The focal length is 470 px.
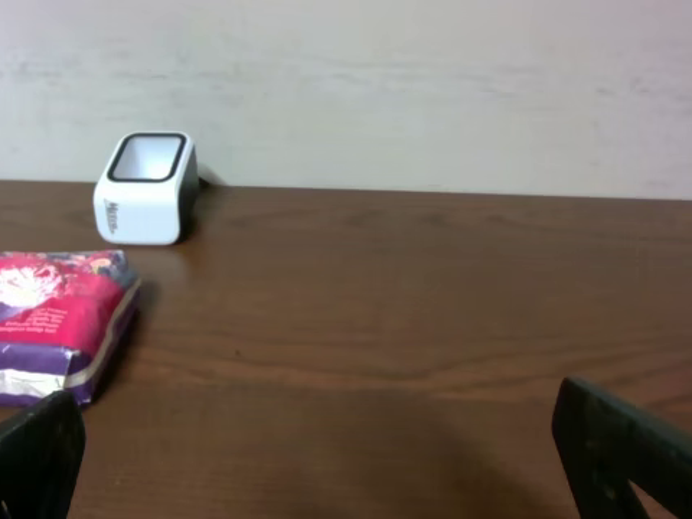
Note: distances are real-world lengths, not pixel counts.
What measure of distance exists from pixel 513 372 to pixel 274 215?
12.40 inches

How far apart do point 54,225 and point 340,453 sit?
1.404 ft

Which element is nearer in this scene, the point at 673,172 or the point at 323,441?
the point at 323,441

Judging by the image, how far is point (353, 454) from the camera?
0.277 meters

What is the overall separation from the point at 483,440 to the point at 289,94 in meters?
0.426

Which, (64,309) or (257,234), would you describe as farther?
(257,234)

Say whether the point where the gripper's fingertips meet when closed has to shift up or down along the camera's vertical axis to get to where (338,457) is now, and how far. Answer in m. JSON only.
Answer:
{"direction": "down", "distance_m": 0.082}

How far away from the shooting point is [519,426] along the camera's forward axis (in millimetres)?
301

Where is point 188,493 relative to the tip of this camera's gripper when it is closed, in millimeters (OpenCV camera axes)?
(-79, 94, 156)

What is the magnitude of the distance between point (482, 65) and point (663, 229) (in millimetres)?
269

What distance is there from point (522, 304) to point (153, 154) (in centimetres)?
39.2

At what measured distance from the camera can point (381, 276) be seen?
1.443 feet

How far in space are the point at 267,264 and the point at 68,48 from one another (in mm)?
361

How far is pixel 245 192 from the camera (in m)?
0.593

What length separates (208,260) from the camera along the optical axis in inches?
17.89

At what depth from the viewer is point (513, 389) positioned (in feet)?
1.071

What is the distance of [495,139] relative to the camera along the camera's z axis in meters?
0.575

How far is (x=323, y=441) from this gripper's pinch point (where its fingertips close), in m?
0.204

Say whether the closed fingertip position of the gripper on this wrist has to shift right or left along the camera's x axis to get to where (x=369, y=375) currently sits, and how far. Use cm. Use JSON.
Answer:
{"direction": "right", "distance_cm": 2.4}

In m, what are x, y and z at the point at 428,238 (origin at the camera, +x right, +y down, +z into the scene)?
(0.087, -0.022, 0.506)

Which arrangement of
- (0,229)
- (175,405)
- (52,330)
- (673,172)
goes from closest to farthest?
(52,330)
(175,405)
(0,229)
(673,172)

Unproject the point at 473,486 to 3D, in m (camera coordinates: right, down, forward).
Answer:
(0.070, 0.126, 0.264)

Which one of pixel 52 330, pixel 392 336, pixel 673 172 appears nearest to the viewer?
pixel 52 330

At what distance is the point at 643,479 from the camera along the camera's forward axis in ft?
0.245

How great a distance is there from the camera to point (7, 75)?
0.535 m

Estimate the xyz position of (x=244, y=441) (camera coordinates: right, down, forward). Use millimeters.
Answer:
(-62, 111, 280)

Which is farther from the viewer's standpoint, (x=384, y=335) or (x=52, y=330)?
(x=384, y=335)
